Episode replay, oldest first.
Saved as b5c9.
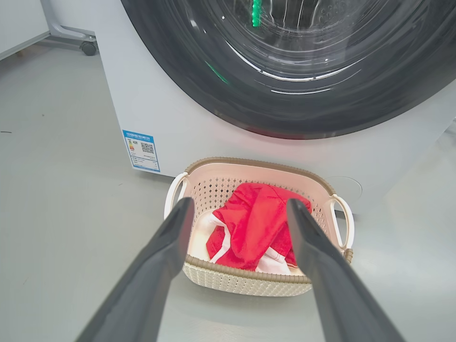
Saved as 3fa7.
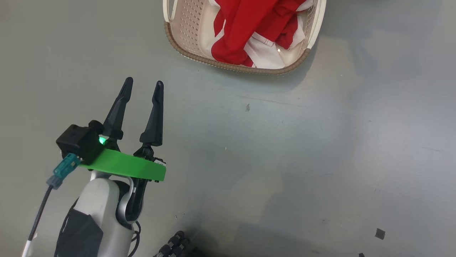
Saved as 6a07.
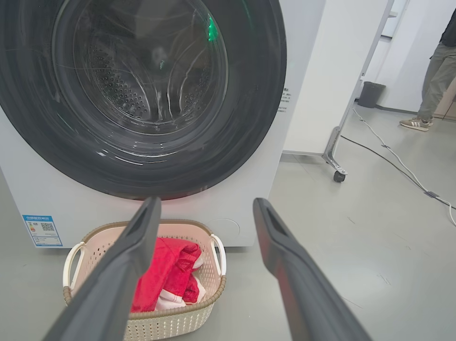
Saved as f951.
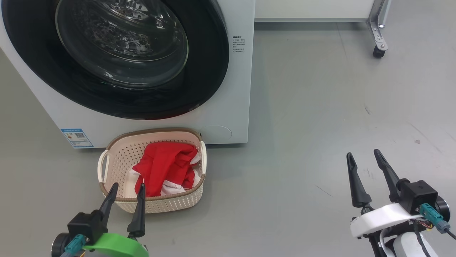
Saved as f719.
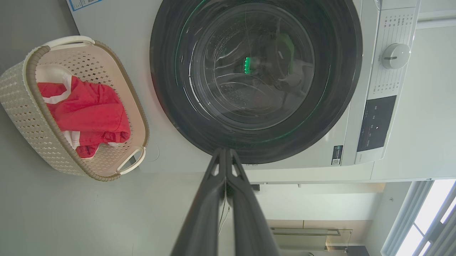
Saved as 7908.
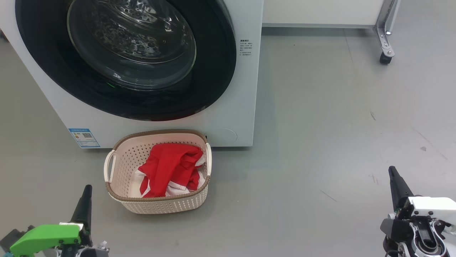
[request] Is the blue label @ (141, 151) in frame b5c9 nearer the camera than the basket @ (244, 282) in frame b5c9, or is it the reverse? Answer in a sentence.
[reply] Of the basket @ (244, 282) in frame b5c9 and the blue label @ (141, 151) in frame b5c9, the one nearer the lens is the basket.
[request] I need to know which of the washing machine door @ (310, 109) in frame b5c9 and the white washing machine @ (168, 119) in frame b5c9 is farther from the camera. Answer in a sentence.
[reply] Measured from the camera, the farther of the washing machine door @ (310, 109) in frame b5c9 and the white washing machine @ (168, 119) in frame b5c9 is the white washing machine.
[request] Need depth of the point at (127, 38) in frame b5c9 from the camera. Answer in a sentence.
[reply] The camera depth at the point at (127, 38) in frame b5c9 is 34.3 cm.
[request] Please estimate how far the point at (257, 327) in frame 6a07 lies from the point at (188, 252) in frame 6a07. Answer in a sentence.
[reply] The actual distance between the point at (257, 327) in frame 6a07 and the point at (188, 252) in frame 6a07 is close to 22.2 cm.
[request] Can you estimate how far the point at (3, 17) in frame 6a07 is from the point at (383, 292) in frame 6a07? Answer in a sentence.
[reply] The real-world distance between the point at (383, 292) in frame 6a07 and the point at (3, 17) in frame 6a07 is approximately 101.1 cm.
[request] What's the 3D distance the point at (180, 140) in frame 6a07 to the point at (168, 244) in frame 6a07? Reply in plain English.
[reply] Straight-line distance, the point at (180, 140) in frame 6a07 to the point at (168, 244) in frame 6a07: 22.2 cm.
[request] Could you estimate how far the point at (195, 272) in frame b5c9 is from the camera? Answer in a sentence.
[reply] The point at (195, 272) in frame b5c9 sits 30.7 cm from the camera.
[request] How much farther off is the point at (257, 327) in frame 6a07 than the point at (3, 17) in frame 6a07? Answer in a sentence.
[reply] From the viewpoint, the point at (257, 327) in frame 6a07 is farther than the point at (3, 17) in frame 6a07 by approximately 19.0 cm.
